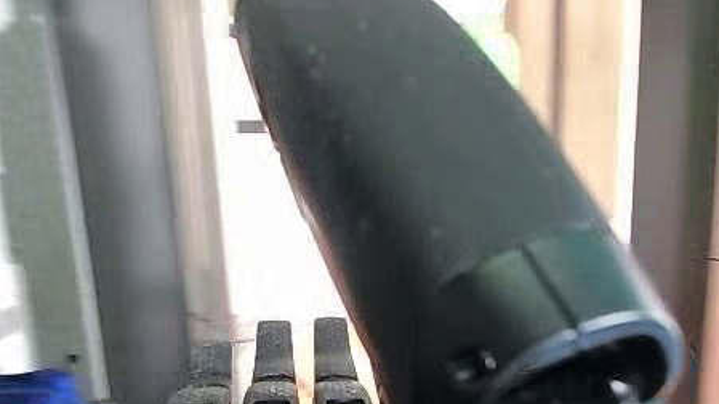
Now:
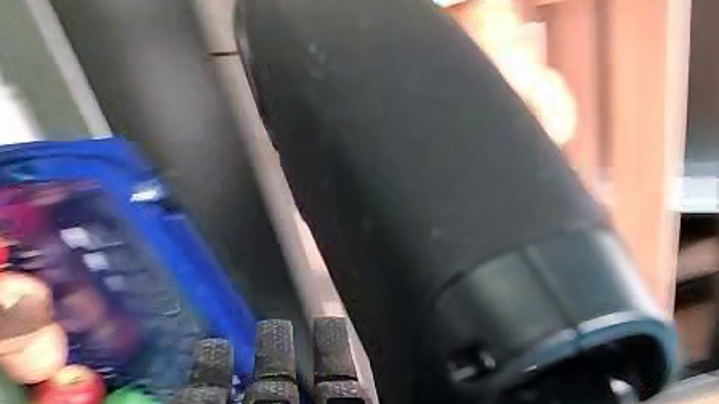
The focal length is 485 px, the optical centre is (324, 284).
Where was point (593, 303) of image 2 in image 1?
on the gripper
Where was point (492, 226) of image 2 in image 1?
on the gripper
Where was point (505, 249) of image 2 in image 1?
on the gripper
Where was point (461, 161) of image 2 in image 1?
on the gripper
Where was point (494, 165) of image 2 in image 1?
on the gripper
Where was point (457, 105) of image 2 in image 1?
on the gripper
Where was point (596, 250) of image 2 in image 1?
on the gripper
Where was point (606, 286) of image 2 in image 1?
on the gripper
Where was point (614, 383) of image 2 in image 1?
on the gripper
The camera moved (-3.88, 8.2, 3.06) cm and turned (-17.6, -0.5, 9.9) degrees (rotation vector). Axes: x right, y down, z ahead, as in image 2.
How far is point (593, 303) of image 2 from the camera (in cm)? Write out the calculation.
Match in image 1: it moves with the camera, so can't triangulate
Depth by eye ~ 5.2 cm
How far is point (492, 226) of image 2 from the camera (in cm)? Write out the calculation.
Match in image 1: it moves with the camera, so can't triangulate
Depth by eye ~ 5.6 cm
